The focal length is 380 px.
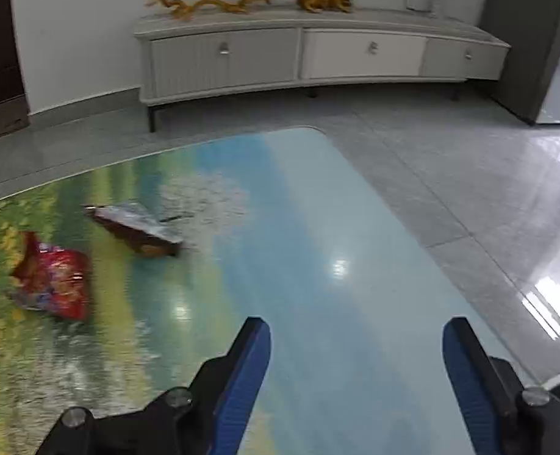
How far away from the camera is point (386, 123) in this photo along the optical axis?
151.2cm

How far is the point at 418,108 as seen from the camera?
5.391 ft

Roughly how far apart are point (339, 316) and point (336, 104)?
1487 millimetres

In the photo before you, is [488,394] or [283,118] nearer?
[488,394]

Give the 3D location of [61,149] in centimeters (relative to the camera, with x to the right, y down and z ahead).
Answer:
(-93.4, -31.5, 135.6)

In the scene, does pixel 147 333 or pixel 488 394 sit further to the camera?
pixel 147 333

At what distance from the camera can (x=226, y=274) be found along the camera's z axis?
31.7 centimetres

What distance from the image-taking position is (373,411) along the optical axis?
227 mm

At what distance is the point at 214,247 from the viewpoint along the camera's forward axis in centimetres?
33.8

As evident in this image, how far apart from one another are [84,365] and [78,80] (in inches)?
62.64

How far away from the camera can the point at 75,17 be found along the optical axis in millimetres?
1225

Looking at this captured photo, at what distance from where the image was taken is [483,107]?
175.1 cm

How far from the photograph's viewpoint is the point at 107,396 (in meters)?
0.233

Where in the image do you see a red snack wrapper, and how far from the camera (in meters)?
[55,283], 0.271 meters

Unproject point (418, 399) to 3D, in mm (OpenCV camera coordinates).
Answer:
(92, 122, 231)

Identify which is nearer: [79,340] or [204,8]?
[79,340]

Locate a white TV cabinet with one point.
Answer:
[314, 57]

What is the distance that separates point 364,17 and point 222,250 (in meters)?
1.489

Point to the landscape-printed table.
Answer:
(332, 304)

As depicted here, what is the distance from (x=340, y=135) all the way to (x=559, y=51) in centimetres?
121.9
